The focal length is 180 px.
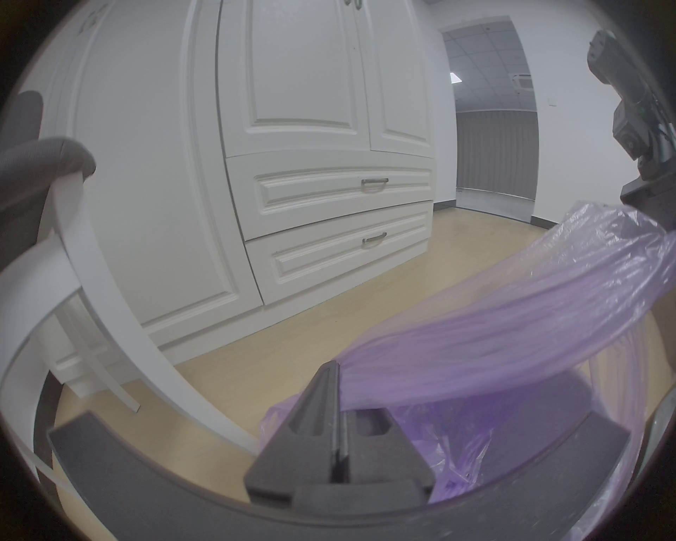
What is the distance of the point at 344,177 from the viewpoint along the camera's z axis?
1.507 ft

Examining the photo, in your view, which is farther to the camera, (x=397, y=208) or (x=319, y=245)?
(x=397, y=208)

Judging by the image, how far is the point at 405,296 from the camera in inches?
22.71

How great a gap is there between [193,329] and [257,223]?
1.020ft

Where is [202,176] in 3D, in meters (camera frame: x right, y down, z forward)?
(-0.267, -0.187, 0.284)

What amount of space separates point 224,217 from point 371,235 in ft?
1.43

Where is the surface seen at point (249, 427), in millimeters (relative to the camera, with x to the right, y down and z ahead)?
(-167, 297, 258)

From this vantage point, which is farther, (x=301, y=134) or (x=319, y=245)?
(x=319, y=245)

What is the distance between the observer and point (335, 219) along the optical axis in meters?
0.50

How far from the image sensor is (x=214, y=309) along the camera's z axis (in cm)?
38.8

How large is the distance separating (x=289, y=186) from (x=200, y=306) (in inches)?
14.02

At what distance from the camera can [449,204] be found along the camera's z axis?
1925 millimetres

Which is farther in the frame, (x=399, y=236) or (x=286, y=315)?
(x=399, y=236)

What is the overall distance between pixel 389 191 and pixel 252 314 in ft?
1.86

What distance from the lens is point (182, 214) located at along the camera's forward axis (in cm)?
28.7

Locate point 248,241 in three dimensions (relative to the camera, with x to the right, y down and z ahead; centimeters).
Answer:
(-20.4, -6.8, 38.7)

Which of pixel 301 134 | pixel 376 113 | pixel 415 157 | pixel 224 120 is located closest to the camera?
pixel 224 120

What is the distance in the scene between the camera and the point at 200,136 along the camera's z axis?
249mm

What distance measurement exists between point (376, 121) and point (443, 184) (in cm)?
173.3

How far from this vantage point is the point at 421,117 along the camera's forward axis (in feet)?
1.79

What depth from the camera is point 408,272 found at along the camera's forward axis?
2.339 ft

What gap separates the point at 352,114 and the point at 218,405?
785mm

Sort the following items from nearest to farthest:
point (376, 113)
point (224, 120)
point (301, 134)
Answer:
1. point (224, 120)
2. point (301, 134)
3. point (376, 113)
